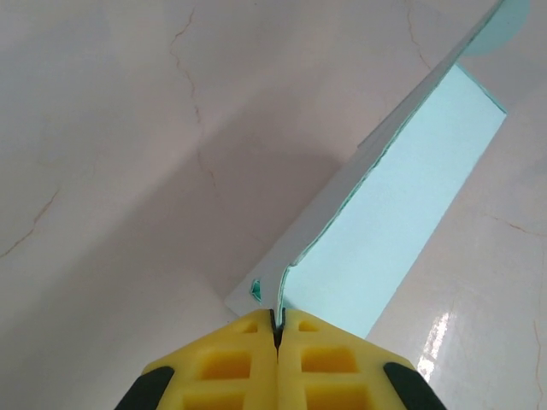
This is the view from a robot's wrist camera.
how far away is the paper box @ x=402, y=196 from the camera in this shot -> About 0.134 metres
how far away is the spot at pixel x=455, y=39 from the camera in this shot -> About 0.392 metres
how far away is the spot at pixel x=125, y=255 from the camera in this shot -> About 0.221 metres
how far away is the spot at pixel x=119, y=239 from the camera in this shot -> About 0.226 metres
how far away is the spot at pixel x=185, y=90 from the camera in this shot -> About 0.293 metres
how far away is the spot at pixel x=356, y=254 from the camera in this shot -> About 0.121 metres
